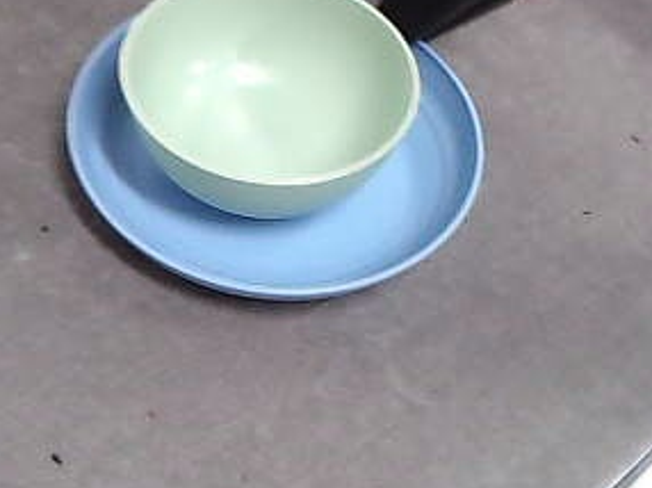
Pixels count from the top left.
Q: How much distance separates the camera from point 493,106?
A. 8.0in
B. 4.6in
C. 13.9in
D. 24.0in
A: D
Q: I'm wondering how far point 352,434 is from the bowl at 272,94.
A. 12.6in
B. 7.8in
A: B
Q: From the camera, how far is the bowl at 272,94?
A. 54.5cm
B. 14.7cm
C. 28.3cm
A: A
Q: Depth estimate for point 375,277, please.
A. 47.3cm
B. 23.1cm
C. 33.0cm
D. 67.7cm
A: A
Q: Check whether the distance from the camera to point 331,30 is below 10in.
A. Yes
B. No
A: B
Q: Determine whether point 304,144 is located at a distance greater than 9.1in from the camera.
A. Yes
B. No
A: A
